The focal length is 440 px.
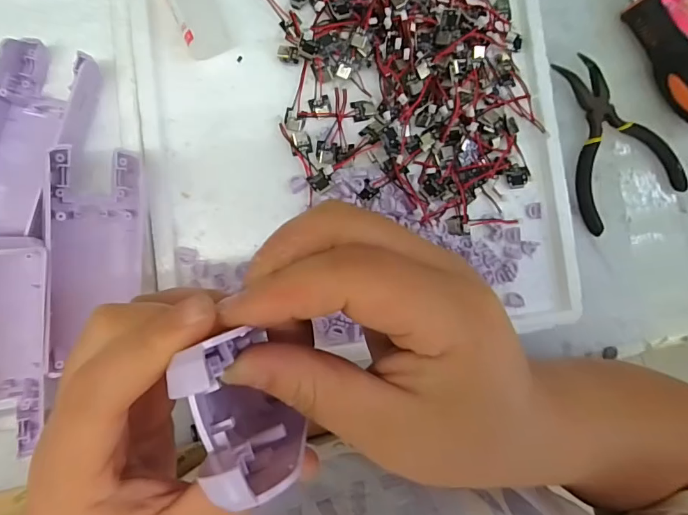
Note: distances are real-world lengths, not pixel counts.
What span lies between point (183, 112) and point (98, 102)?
47mm

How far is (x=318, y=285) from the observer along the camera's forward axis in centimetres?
12.7

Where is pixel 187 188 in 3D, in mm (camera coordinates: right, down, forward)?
(-92, -41, 248)

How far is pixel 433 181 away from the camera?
0.274 metres

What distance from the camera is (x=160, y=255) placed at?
239 mm

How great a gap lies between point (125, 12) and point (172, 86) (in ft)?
0.154

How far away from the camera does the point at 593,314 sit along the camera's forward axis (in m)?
0.332

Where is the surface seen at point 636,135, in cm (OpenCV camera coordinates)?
(20.2, -8.7, 32.7)

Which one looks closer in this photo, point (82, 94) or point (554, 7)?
point (82, 94)

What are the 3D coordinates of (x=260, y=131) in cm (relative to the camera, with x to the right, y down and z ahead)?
(-5.1, -7.6, 25.5)

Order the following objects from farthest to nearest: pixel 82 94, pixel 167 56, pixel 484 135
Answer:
1. pixel 484 135
2. pixel 167 56
3. pixel 82 94

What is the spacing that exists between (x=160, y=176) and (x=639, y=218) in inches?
12.82

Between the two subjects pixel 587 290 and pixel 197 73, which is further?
pixel 587 290

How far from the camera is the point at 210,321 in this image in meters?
0.127

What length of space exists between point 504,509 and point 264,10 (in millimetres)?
279

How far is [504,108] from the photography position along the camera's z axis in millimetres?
289

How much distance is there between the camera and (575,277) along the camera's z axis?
0.982 feet

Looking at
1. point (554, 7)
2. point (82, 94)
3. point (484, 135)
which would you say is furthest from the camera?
point (554, 7)

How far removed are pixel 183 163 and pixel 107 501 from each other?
0.561 feet

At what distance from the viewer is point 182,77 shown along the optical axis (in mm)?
245

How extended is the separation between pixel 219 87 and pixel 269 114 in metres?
0.034

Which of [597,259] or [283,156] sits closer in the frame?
[283,156]

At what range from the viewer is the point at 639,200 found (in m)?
0.334
